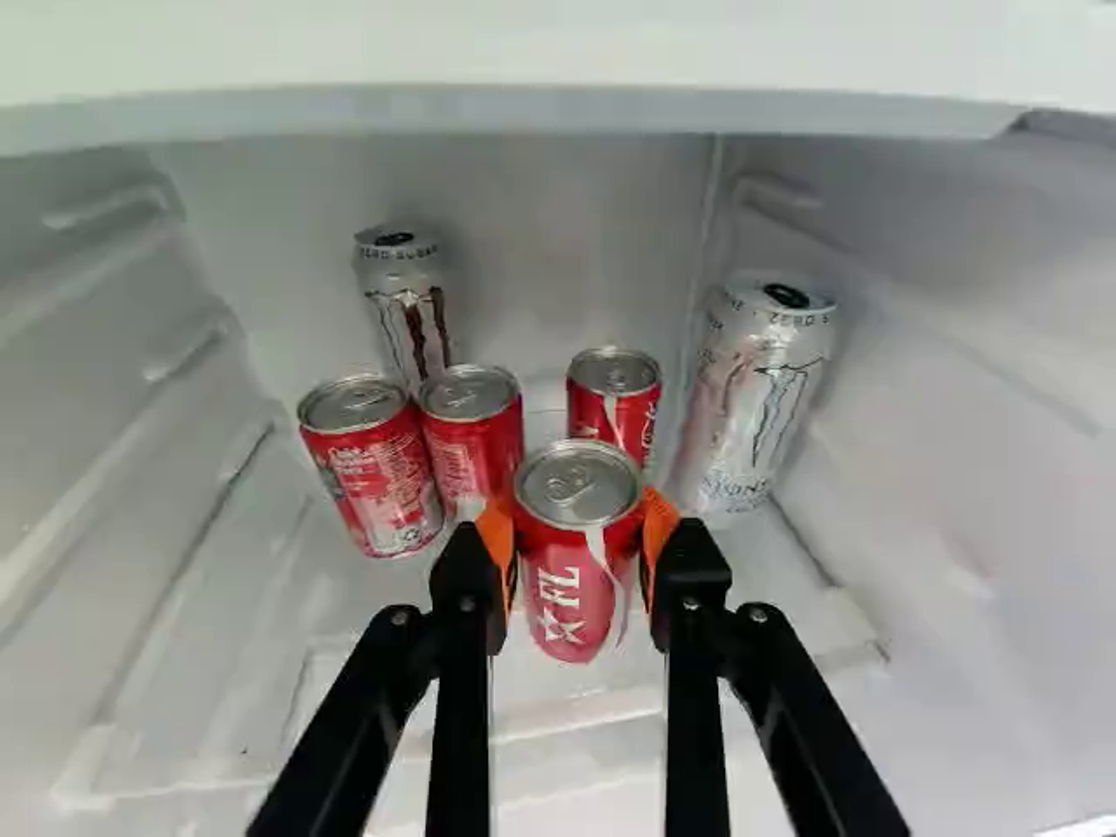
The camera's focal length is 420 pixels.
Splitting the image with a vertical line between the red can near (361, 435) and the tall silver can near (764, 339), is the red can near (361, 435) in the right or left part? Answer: Left.
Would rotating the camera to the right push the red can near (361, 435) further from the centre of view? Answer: Yes.
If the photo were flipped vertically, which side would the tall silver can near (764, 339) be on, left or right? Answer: Right.
